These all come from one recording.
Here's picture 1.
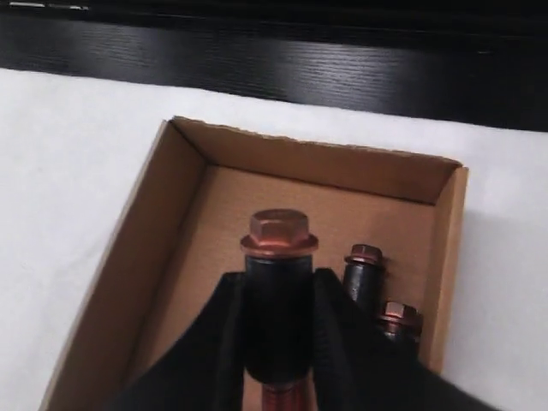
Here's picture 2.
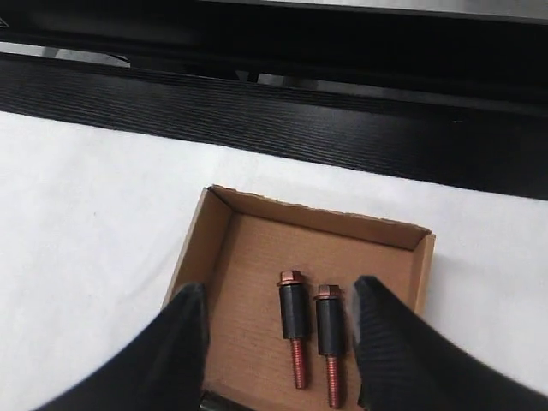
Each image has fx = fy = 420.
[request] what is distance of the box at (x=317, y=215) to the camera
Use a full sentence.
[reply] From the lens, the box at (x=317, y=215) is about 284 mm away.
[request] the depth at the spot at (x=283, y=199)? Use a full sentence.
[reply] The distance from the camera to the spot at (x=283, y=199) comes out to 334 mm.
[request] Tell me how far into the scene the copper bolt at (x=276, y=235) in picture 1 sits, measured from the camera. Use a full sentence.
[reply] Looking through the camera, the copper bolt at (x=276, y=235) in picture 1 is about 106 mm away.
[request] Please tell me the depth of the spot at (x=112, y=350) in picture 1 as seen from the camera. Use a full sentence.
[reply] The spot at (x=112, y=350) in picture 1 sits 238 mm from the camera.
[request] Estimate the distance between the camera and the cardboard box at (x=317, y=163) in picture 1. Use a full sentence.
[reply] Along the camera's viewing axis, the cardboard box at (x=317, y=163) in picture 1 is 252 mm out.
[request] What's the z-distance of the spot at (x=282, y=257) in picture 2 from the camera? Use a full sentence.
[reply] The spot at (x=282, y=257) in picture 2 is at a depth of 316 mm.
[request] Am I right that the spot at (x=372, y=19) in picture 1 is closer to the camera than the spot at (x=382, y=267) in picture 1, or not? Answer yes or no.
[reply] No
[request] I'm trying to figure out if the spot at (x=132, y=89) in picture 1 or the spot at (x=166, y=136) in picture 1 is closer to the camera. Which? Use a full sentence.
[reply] Of the two, the spot at (x=132, y=89) in picture 1 and the spot at (x=166, y=136) in picture 1, the one nearest the camera is the spot at (x=166, y=136) in picture 1.
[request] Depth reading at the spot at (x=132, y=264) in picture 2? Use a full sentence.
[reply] The z-distance from the camera to the spot at (x=132, y=264) in picture 2 is 342 mm.
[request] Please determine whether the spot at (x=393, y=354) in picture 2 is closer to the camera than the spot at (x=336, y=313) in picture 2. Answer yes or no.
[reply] Yes
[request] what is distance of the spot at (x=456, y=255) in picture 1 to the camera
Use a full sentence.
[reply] Along the camera's viewing axis, the spot at (x=456, y=255) in picture 1 is 192 mm out.
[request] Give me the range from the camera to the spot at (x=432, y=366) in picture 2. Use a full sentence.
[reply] Along the camera's viewing axis, the spot at (x=432, y=366) in picture 2 is 71 mm out.
